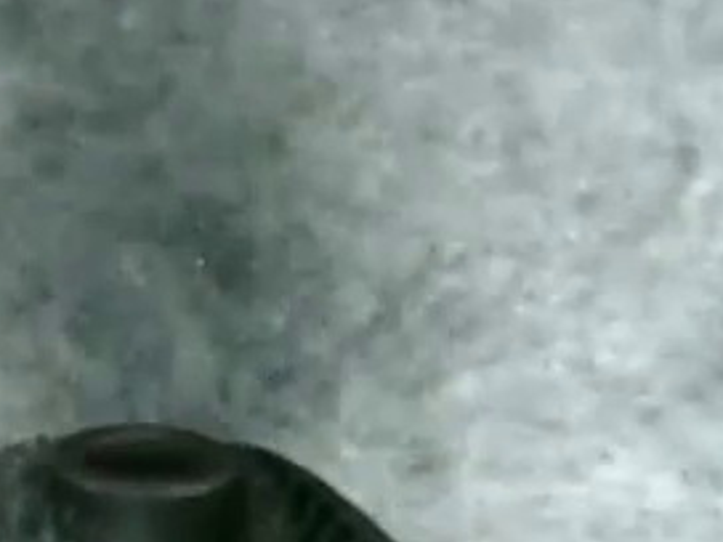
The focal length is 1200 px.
Tell me if the spot at [338, 62] is nearer to the camera than 6 centimeters. Answer yes or no. No
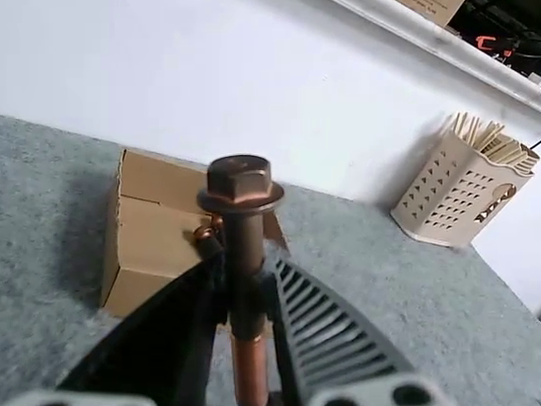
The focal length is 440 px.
Tell me if the cardboard box @ [145, 226] is nearer to the camera than 20 centimeters. Answer yes or no. No
